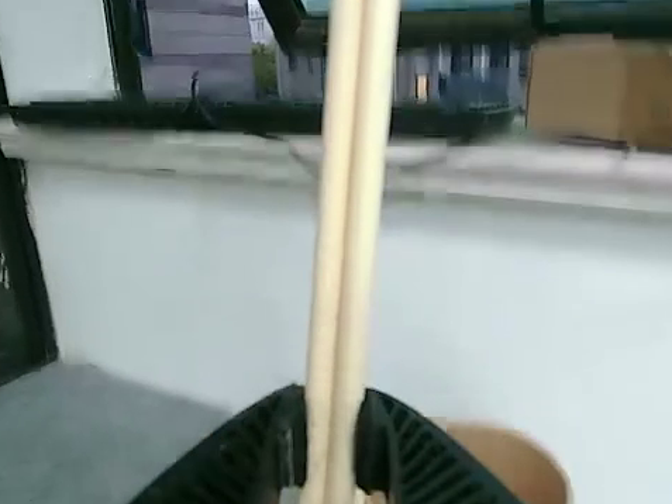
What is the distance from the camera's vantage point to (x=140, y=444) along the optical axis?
57.4cm

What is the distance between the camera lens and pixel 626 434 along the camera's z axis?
0.418m

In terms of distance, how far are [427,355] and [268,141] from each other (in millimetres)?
201

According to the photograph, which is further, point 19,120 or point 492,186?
point 19,120

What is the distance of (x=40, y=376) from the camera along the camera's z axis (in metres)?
0.709

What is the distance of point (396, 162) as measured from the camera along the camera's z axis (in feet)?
1.376

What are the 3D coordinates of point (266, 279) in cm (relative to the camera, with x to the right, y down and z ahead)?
(-6.0, 2.4, 55.2)

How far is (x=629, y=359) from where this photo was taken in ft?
1.328

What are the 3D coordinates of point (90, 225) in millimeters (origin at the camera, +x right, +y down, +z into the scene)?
(-245, -26, 657)

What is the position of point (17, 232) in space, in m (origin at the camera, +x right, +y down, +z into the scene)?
(-0.333, -0.019, 0.691)

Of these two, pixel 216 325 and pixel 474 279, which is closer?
pixel 474 279

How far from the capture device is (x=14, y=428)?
24.14 inches

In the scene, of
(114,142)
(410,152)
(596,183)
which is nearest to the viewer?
(596,183)

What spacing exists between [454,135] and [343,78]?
29.5 cm

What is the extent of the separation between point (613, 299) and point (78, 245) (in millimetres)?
524

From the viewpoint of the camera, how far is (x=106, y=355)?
703mm

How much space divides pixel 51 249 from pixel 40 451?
0.733 ft

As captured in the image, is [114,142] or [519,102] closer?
[519,102]

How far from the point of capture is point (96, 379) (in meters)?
0.694

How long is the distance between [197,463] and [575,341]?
0.371 meters

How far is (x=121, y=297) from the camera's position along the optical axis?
0.663 metres

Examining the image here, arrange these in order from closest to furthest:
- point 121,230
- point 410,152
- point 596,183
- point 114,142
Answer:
point 596,183
point 410,152
point 114,142
point 121,230

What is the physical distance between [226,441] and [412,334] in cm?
39.1
